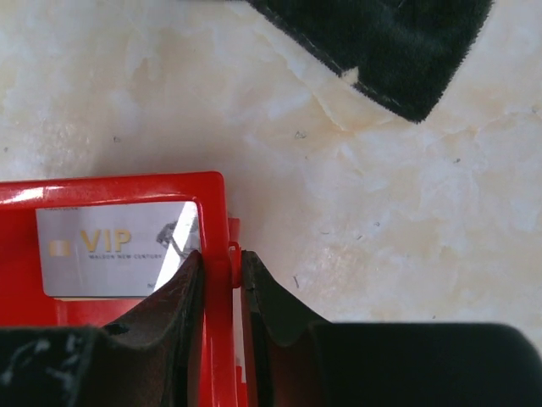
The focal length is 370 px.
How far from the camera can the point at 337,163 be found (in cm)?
20.5

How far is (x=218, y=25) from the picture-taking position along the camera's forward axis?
7.47 inches

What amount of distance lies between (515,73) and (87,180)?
21.8cm

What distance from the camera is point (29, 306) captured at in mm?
174

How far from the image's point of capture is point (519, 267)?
0.22m

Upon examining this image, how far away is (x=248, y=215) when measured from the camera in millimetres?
206

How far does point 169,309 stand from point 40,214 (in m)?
0.14

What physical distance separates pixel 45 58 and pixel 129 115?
2.12 inches

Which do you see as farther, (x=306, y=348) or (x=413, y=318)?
(x=413, y=318)

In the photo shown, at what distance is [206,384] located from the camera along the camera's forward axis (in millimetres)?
138

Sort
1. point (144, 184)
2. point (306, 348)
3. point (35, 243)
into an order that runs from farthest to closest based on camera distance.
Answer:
point (35, 243) → point (144, 184) → point (306, 348)

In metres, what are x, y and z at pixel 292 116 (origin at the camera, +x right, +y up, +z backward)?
(0.011, 0.047, -0.199)

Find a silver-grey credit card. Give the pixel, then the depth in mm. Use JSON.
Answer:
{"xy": [113, 246], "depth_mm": 182}

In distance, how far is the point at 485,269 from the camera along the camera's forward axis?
0.22 meters

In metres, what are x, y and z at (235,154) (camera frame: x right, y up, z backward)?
(-0.020, 0.027, -0.200)

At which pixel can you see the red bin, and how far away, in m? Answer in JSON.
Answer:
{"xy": [46, 191], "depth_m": 0.121}

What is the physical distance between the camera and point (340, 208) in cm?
20.9

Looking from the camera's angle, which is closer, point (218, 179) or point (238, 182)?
point (218, 179)

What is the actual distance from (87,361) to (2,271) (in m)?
0.17
